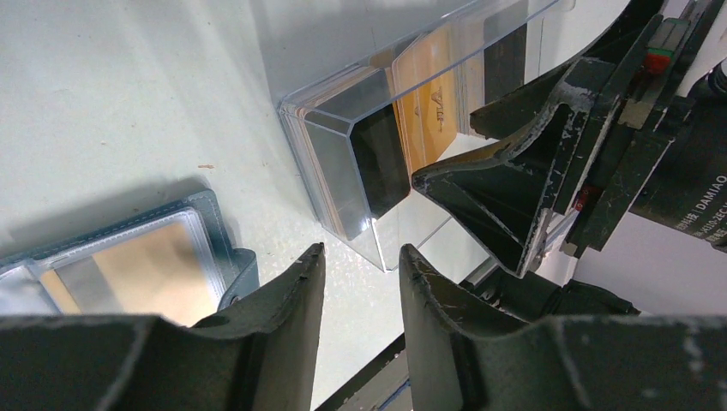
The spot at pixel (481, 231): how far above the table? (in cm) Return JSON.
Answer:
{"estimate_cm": 9.5}
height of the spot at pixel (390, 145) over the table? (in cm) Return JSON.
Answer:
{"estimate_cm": 3.2}
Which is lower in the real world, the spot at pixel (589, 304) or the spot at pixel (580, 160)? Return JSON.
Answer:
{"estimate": "spot at pixel (589, 304)"}
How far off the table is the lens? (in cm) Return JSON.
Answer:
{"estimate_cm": 17.8}
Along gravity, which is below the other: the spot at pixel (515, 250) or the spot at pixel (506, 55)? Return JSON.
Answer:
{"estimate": "spot at pixel (506, 55)"}
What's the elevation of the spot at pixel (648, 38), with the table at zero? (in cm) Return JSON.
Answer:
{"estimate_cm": 14.0}
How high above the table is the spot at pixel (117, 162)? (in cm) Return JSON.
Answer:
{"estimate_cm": 0.0}
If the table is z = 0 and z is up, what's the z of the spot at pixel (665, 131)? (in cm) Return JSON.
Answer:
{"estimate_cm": 15.6}
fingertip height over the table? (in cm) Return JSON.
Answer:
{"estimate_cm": 8.4}
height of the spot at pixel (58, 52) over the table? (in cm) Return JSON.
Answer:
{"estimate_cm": 0.0}
